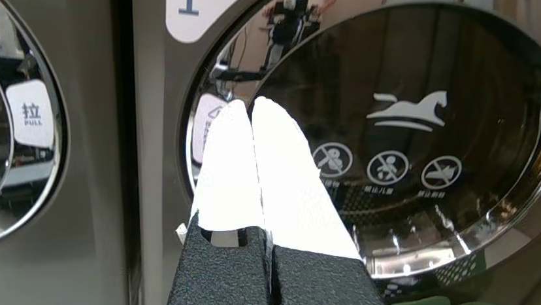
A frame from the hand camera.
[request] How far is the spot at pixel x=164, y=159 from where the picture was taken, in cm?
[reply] That's 57.1 cm.
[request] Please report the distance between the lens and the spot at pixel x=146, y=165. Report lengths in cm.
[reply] That's 59.7 cm.
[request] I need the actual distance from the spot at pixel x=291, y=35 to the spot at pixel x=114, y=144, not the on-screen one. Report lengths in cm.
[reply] Approximately 30.7 cm.
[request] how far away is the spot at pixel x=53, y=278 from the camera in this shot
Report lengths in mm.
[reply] Its depth is about 724 mm.
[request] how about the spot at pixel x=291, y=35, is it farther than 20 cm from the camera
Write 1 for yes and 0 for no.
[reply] 1
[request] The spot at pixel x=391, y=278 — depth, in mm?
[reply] Somewhere near 688 mm.
